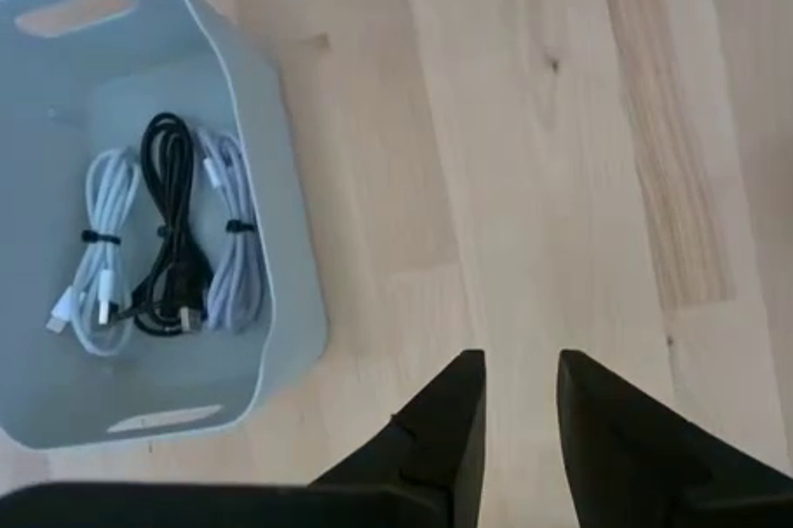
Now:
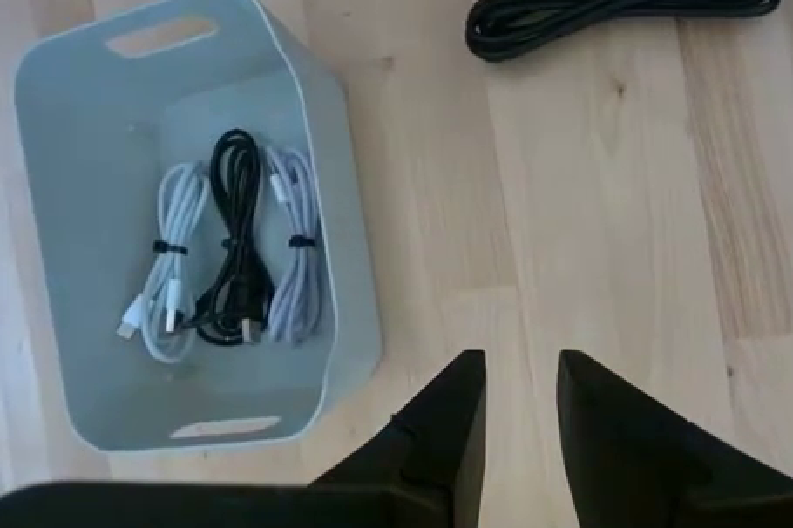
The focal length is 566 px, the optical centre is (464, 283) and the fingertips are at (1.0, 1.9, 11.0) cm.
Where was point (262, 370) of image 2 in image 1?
[203, 359]
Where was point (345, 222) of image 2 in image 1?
[282, 204]
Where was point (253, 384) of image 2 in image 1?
[194, 373]
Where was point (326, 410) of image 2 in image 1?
[266, 395]
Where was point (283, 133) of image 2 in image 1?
[215, 115]
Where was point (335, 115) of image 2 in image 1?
[267, 96]
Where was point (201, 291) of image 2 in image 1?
[136, 281]
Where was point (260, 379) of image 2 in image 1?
[201, 367]
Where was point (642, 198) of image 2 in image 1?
[579, 173]
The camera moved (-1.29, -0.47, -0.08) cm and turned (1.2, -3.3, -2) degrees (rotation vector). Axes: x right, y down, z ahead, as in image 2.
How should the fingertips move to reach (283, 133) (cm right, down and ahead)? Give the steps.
Same point in image 1: (215, 115)
Lens distortion: small
Without the rotation = (215, 115) rotated by (-1.2, 3.3, 2) degrees = (260, 124)
Shift in x = 260 - 283 = -23 px
Pixels from centre = 260 - 464 = -204 px
Depth = (focal length × move right - pixels from centre × move ahead) / shift = (566 × (-1.29) - (-204) × (-0.08)) / (-23) = (-730.14 - 16.32) / (-23) = -746.46 / (-23) = 32.5 cm
Right of the camera = (x - centre x) × depth / focal length = (283 - 464) × 32.5 / 566 = -10.4 cm
Down from the camera = (y - centre y) × depth / focal length = (133 - 283) × 32.5 / 566 = -8.6 cm
Offset = (right, down, depth) - fingertips = (-10.4, -8.6, 32.5) - (1.0, 1.9, 11.0) = (-11.4, -10.5, 21.5) cm
If I closed now, would that point be between the fingertips? no
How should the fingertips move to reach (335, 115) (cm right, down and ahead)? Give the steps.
Same point in image 1: (267, 96)
Lens distortion: small
Without the rotation = (267, 96) rotated by (-1.2, 3.3, 2) degrees = (310, 106)
Shift in x = 310 - 335 = -25 px
Pixels from centre = 310 - 464 = -154 px
Depth = (focal length × move right - pixels from centre × move ahead) / shift = (566 × (-1.29) - (-154) × (-0.08)) / (-25) = (-730.14 - 12.32) / (-25) = -742.46 / (-25) = 29.7 cm
Right of the camera = (x - centre x) × depth / focal length = (335 - 464) × 29.7 / 566 = -6.8 cm
Down from the camera = (y - centre y) × depth / focal length = (115 - 283) × 29.7 / 566 = -8.8 cm
Offset = (right, down, depth) - fingertips = (-6.8, -8.8, 29.7) - (1.0, 1.9, 11.0) = (-7.8, -10.7, 18.7) cm
If I closed now, would that point be between the fingertips? no
